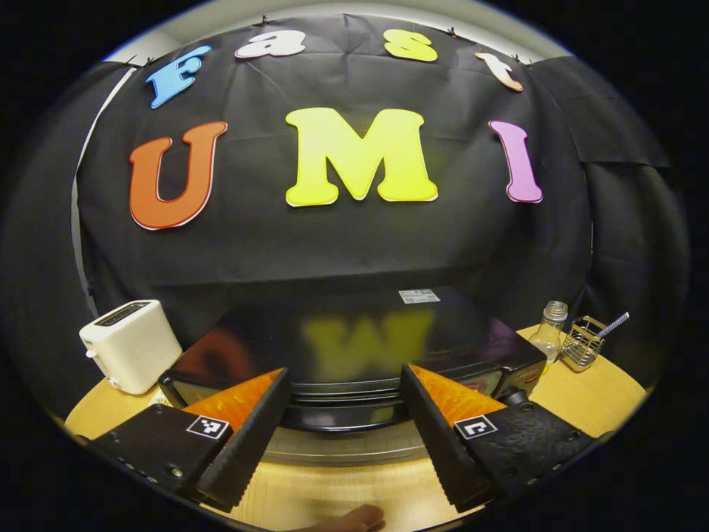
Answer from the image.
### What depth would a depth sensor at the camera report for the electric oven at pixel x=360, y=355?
Roughly 17.3 centimetres.

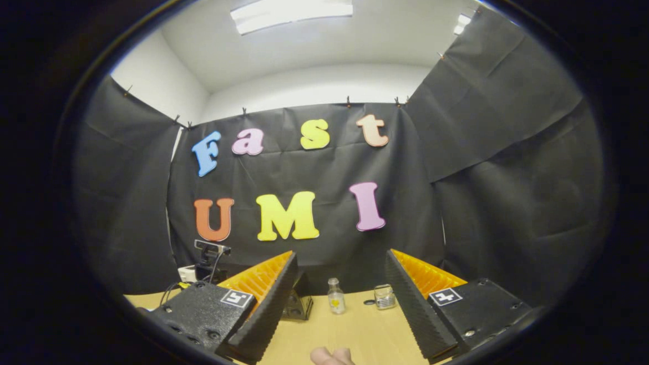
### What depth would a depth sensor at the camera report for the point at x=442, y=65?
Roughly 71.5 centimetres.

